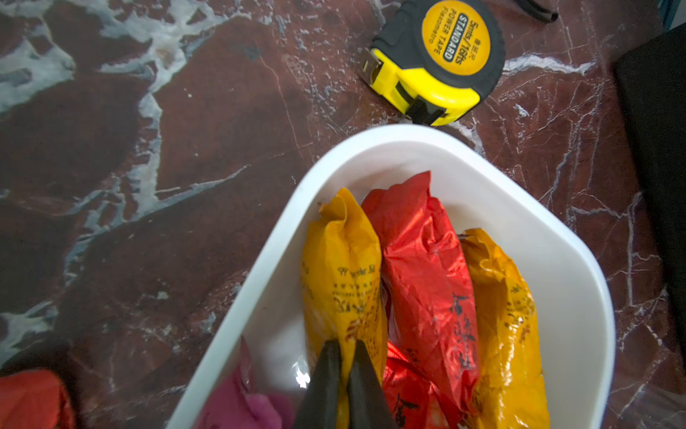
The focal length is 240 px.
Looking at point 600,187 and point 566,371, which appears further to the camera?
point 600,187

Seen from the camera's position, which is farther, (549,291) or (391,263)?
(549,291)

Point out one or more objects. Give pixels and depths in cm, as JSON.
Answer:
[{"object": "yellow tea bag", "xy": [341, 267], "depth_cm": 8.0}, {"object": "storage box", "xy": [549, 252], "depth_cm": 11.4}]

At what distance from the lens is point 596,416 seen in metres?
0.11

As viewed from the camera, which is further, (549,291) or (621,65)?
(621,65)

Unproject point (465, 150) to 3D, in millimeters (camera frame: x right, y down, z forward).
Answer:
(48, -23, 93)

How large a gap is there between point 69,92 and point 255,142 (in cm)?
8.4

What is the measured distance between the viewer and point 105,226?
0.11 m

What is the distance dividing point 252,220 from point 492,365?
0.13 metres

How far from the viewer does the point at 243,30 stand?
134 mm

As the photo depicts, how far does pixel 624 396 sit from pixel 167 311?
369 millimetres

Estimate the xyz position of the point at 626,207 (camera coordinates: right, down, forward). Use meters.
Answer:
(0.265, -0.005, 0.222)

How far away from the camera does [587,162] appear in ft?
0.69

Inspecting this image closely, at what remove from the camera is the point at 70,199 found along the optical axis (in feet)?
0.36

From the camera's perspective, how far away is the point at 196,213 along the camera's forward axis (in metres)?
0.12

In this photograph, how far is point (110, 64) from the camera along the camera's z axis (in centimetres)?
11.6

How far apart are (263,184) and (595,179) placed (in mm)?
279

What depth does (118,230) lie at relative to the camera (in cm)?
11.5
